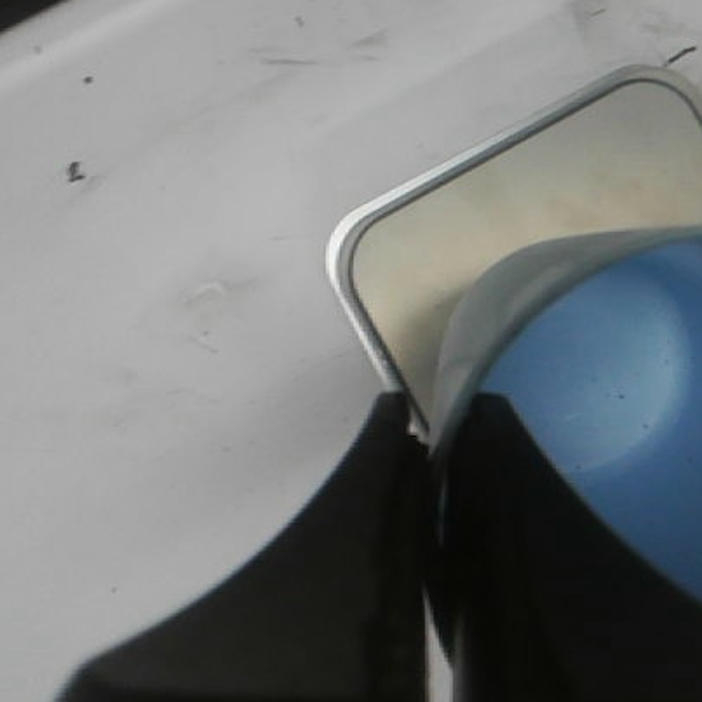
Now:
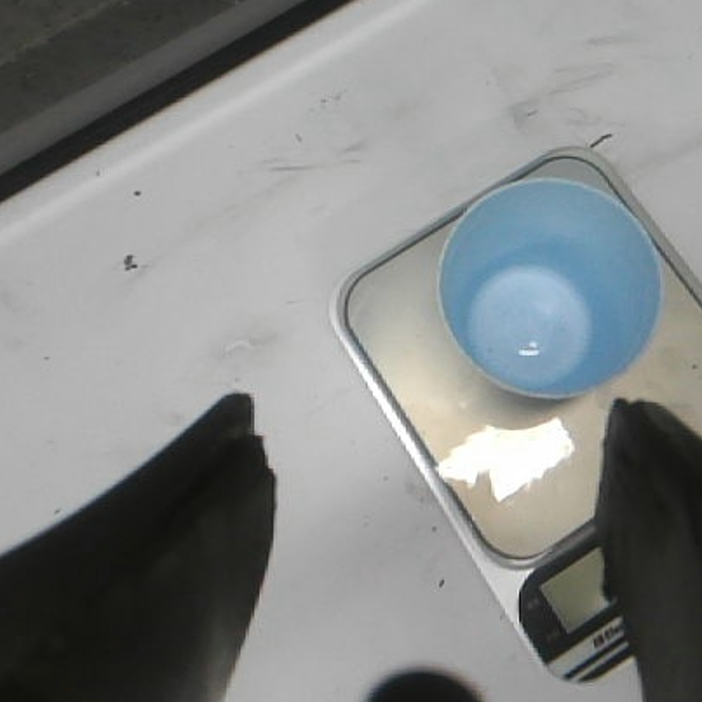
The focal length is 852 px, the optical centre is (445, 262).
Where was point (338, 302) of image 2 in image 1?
[341, 249]
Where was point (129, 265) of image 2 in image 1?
[74, 176]
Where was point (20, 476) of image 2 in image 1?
out of view
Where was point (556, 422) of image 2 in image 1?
hidden
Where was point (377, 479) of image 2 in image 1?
hidden
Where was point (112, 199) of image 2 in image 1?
[54, 86]
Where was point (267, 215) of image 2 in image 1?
[254, 122]
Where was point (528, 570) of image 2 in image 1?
hidden
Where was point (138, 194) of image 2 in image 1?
[89, 81]
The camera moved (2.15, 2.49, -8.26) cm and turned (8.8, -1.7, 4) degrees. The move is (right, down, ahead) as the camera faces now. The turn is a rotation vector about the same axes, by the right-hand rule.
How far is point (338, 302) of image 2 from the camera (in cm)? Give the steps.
In image 1: (341, 249)
Lens distortion: small
Without the rotation = (341, 249) rotated by (-8.8, 1.7, -4) degrees = (370, 387)
Shift in y = 387 - 302 = 85 px
Pixels from centre = 387 - 262 = 125 px
Depth = (focal length * move down - pixels from centre * move ahead) / shift = (852 * 2.49 - 125 * (-8.26)) / 85 = (2121.48 - (-1032.5)) / 85 = 3153.98 / 85 = 37.1 cm
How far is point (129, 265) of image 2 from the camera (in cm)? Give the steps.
In image 1: (74, 176)
Lens distortion: small
Without the rotation = (74, 176) rotated by (-8.8, 1.7, -4) degrees = (104, 332)
Shift in y = 332 - 265 = 67 px
Pixels from centre = 332 - 262 = 70 px
Depth = (focal length * move down - pixels from centre * move ahead) / shift = (852 * 2.49 - 70 * (-8.26)) / 67 = (2121.48 - (-578.2)) / 67 = 2699.68 / 67 = 40.3 cm
